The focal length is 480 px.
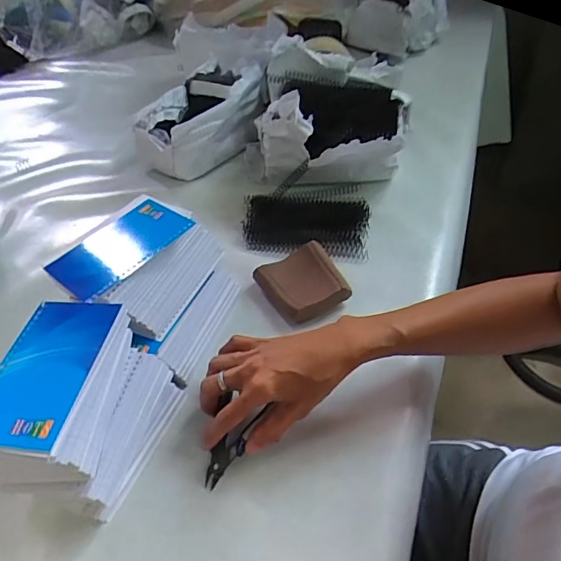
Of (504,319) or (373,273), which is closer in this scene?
(504,319)

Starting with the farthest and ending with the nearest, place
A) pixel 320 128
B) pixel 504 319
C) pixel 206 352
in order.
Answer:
pixel 320 128
pixel 206 352
pixel 504 319

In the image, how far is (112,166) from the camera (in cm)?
77.9

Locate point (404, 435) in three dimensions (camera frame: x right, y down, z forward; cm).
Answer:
(11.2, 14.0, 43.3)

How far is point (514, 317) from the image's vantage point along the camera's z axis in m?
0.429

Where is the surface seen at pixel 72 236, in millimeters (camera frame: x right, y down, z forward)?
(-289, -61, 665)

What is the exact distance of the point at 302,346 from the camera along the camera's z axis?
0.415 meters

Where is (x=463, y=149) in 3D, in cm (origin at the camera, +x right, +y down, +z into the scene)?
(29.6, -21.3, 77.5)

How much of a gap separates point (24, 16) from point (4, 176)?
35.3 cm

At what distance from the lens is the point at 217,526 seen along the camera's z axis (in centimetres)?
39.0

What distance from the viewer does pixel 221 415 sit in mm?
409

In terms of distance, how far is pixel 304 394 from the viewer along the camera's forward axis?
1.309ft

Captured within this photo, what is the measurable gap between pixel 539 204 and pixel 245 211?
115.3 cm

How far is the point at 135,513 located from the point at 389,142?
48.4 cm

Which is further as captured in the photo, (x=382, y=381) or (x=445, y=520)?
(x=445, y=520)

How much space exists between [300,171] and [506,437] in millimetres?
1124

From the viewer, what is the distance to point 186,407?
0.475 metres

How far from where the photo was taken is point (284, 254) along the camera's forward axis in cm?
61.2

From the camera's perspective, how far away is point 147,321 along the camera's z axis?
45.6 cm

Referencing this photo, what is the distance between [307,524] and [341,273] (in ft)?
0.920

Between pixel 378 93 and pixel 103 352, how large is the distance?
50.9cm

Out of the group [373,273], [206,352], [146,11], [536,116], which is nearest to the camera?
[206,352]

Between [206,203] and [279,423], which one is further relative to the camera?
[206,203]
